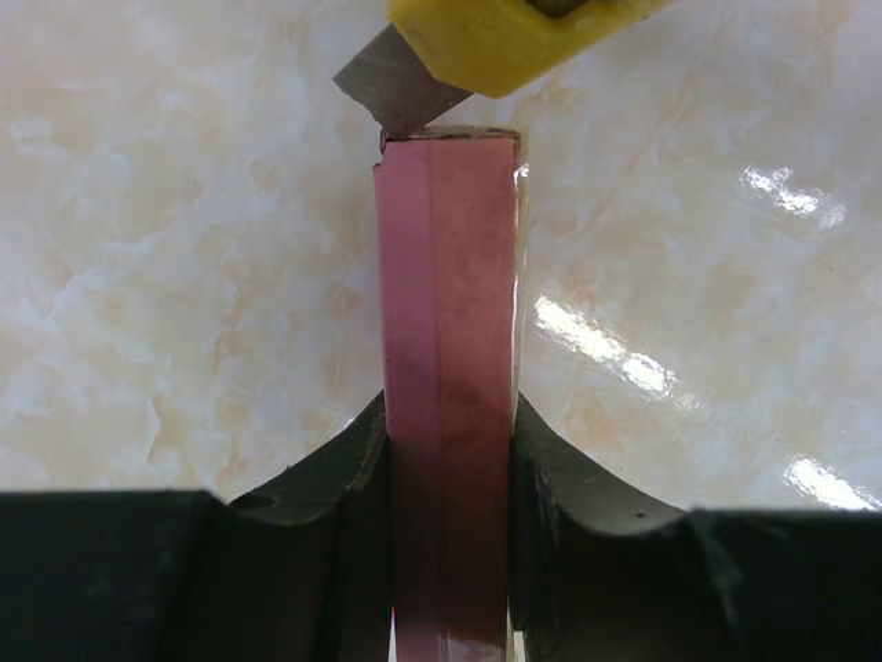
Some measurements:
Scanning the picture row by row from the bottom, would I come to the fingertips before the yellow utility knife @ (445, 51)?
Yes.

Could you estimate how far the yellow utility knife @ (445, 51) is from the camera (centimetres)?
6.7 cm.

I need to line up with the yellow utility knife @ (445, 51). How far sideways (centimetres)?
0.1 cm left.

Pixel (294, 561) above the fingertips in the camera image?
No.

